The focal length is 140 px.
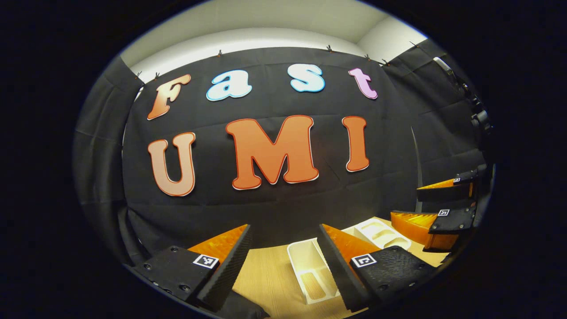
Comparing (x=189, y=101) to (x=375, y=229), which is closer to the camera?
(x=375, y=229)

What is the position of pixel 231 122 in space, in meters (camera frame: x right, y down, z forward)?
(-0.210, -0.188, 0.541)

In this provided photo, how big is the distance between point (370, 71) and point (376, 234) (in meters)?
1.11

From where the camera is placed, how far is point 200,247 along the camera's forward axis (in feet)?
0.25

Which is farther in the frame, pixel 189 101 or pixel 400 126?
pixel 400 126

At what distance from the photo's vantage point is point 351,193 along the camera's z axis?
2.133 feet

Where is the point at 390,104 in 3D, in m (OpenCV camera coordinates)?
(0.756, -0.459, 0.691)

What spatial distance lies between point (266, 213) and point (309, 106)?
0.58 metres

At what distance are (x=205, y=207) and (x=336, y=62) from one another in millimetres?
1153

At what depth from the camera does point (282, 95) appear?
0.57 metres

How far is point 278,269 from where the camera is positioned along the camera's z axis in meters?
0.42

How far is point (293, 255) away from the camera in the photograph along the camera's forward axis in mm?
366

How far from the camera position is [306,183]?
60.8 cm

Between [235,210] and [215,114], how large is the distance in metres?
0.49

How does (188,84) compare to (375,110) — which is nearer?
(188,84)

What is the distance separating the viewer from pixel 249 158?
554mm

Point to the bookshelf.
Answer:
(312,277)

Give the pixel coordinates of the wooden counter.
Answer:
[270, 279]

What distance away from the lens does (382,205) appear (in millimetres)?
705
